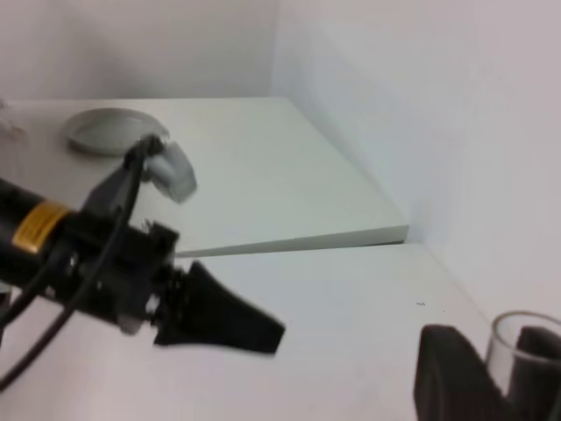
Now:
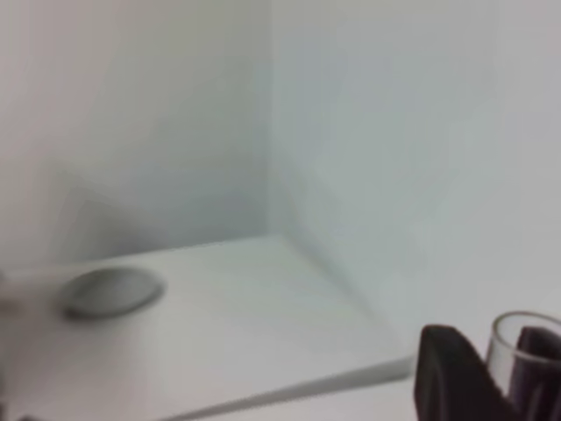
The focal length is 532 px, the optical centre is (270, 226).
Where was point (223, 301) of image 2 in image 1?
[225, 153]
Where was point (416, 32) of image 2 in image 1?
out of view
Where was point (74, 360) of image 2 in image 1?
[78, 193]
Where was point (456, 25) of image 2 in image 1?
out of view
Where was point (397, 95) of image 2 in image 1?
out of view
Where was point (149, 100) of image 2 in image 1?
out of view
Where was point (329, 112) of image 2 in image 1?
out of view
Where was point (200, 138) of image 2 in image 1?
out of view
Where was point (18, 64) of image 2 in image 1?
out of view
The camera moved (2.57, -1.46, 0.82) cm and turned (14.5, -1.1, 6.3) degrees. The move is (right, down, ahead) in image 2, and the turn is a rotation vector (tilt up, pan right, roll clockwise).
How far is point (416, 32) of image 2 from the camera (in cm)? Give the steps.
Same point in image 1: out of view, so can't triangulate
Depth ≈ 74.3 cm
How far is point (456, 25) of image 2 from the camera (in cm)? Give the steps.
Same point in image 1: out of view, so can't triangulate
Depth ≈ 67.0 cm
